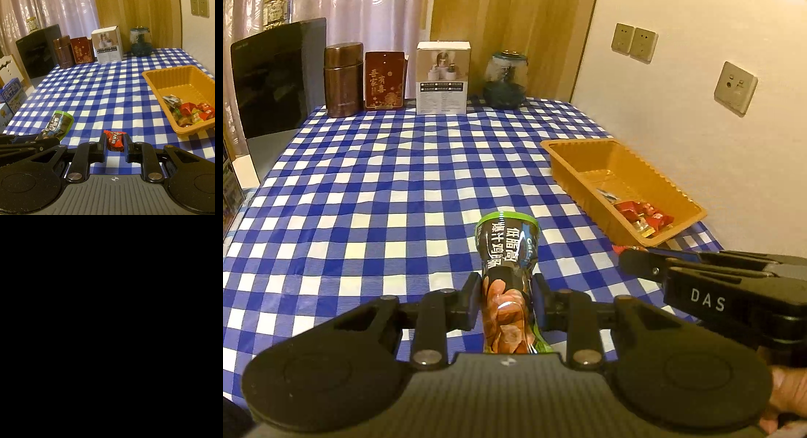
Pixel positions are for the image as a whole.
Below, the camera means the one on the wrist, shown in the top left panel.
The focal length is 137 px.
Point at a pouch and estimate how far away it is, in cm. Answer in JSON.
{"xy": [60, 123], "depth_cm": 18.7}
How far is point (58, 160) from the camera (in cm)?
7.0
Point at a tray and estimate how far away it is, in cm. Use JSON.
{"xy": [190, 69], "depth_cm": 42.4}
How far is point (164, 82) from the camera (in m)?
0.441
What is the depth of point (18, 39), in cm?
143.7
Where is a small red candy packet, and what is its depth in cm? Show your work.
Location: (114, 140)
Edges: (112, 151), (114, 131)
Size in the image = √((114 - 112)² + (151 - 131)²) = 20 px
Actual size ≈ 1.9 cm
Depth = focal length × actual size / size in the image = 137 × 1.9 / 20 = 13.0 cm
